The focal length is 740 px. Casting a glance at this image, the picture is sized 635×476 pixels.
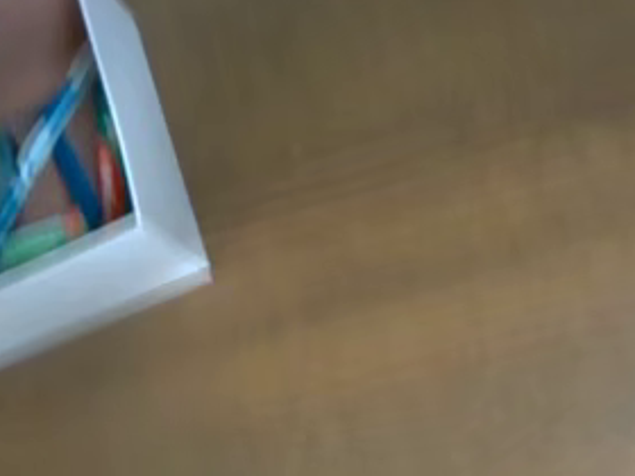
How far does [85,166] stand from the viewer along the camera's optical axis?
1.490 ft

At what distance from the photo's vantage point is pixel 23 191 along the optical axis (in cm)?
44.8

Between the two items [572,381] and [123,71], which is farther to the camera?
[123,71]

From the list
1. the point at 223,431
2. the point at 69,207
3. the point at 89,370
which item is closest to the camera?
the point at 223,431

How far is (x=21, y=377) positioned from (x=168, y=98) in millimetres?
190

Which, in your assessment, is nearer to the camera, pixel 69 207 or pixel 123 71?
pixel 123 71

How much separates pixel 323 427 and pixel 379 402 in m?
0.032

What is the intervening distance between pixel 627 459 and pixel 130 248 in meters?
0.251

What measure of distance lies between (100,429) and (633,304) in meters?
0.286

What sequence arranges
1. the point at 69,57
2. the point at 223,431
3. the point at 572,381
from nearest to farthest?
1. the point at 572,381
2. the point at 223,431
3. the point at 69,57

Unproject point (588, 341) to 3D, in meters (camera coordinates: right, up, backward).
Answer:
(0.132, -0.050, -0.362)

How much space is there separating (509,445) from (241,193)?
0.199 m

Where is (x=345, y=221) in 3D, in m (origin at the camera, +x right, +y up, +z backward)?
(0.015, 0.010, -0.410)

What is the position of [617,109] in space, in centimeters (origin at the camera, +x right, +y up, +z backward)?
(16.0, 6.9, -39.4)

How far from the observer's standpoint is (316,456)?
1.228 ft

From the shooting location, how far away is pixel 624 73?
1.310 ft

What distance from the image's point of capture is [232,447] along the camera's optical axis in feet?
1.266

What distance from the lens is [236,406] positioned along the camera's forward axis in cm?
39.2

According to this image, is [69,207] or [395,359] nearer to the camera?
[395,359]

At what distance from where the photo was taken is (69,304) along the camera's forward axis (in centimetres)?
39.1

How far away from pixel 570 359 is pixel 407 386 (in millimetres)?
80

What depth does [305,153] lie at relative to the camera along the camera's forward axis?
0.429m

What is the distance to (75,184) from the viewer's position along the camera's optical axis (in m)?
0.445
